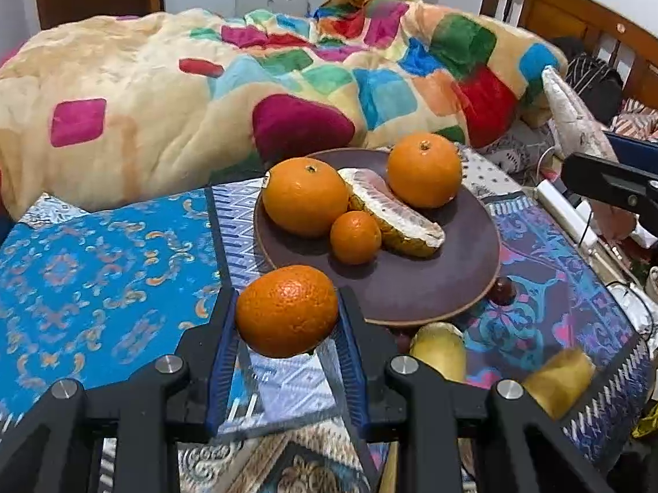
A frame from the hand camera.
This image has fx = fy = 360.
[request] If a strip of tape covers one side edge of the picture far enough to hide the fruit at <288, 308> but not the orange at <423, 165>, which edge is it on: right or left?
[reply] left
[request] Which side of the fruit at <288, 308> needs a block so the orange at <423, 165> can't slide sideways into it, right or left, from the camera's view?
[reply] right
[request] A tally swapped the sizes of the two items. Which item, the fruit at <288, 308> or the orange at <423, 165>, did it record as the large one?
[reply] the fruit
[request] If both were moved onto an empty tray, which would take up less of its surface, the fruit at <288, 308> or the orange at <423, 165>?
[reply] the fruit
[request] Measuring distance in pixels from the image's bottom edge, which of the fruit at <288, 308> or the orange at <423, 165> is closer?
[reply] the fruit
